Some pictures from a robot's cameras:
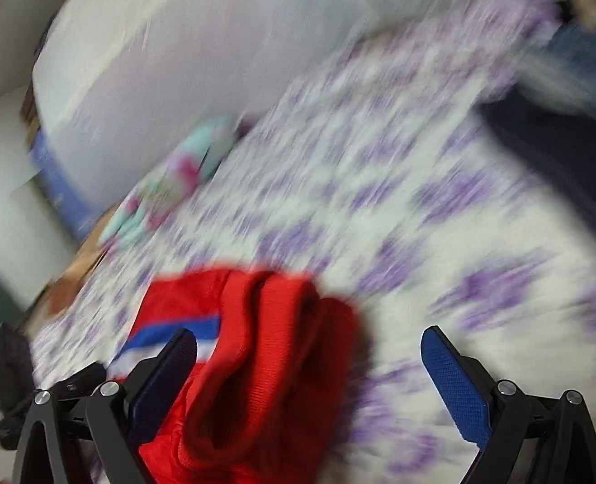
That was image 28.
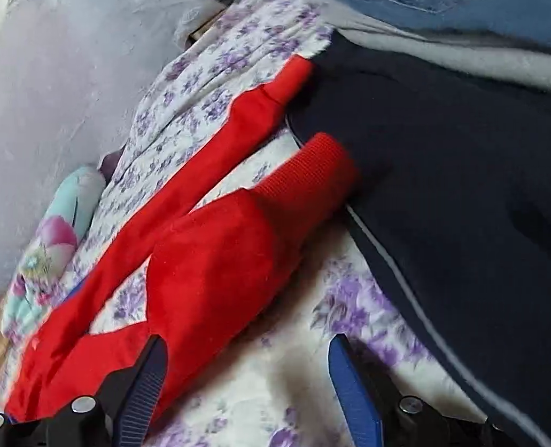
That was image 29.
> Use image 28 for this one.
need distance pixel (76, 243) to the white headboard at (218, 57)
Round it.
About 147 centimetres
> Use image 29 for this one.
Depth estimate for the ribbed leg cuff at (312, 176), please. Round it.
About 14 centimetres
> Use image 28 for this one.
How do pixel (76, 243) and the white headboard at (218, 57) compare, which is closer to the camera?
The white headboard at (218, 57)
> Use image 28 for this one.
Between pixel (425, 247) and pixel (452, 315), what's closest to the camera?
Pixel (452, 315)
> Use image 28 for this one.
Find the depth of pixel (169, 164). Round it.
About 65 centimetres
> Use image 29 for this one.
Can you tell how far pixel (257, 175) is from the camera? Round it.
About 27 centimetres
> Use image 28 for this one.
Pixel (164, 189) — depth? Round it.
About 59 centimetres
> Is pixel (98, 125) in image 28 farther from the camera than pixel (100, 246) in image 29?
Yes
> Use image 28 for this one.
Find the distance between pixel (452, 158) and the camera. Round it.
About 23 centimetres
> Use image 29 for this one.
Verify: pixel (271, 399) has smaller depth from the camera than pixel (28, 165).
Yes
